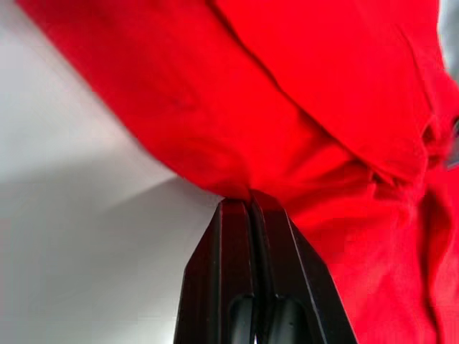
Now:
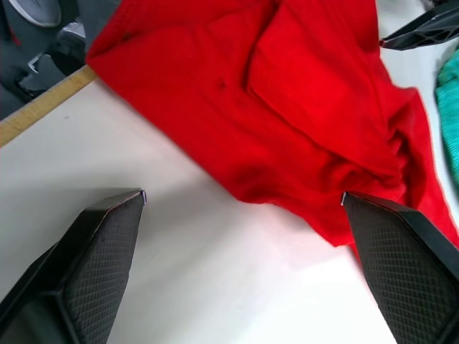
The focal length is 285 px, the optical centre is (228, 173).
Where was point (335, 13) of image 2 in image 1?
out of view
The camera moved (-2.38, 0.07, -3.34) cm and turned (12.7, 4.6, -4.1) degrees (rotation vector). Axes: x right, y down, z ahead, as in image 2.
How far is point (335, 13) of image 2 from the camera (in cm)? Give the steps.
Match in image 1: out of view, so can't triangulate
Estimated depth ≈ 18.0 cm
